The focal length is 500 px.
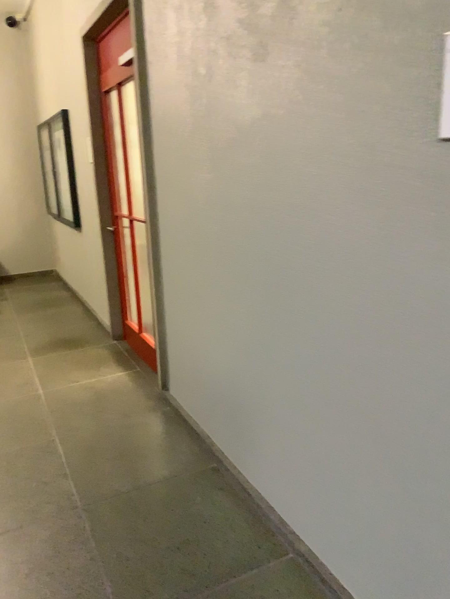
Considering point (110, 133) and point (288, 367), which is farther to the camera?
point (110, 133)

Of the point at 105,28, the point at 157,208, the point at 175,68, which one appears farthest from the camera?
the point at 105,28

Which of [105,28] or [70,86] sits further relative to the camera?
[70,86]

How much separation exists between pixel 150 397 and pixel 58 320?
202 cm

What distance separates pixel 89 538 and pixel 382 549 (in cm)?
118

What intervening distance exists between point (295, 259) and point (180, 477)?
132 cm

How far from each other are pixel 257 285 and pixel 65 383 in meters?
2.07

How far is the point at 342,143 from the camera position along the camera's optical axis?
1.38 m

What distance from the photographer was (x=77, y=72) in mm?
4531

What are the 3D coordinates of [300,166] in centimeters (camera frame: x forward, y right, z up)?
(157, 24, 40)

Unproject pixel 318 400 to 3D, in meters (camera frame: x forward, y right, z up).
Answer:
(1.67, 0.32, -0.36)

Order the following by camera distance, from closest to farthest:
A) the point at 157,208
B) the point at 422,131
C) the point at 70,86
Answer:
1. the point at 422,131
2. the point at 157,208
3. the point at 70,86

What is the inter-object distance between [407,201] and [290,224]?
0.52 metres

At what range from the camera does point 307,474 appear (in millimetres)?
1801

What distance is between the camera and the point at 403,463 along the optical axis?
1338mm

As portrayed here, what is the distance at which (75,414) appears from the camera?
3.03 m

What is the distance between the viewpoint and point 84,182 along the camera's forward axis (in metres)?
4.62

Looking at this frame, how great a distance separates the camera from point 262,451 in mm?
2104

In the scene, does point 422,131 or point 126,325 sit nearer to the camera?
point 422,131

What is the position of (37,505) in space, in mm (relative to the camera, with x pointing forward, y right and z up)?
(2223, -834, -952)

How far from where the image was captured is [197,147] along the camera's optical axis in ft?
7.40

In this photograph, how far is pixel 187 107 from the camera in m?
2.29

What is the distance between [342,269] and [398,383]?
1.19 feet
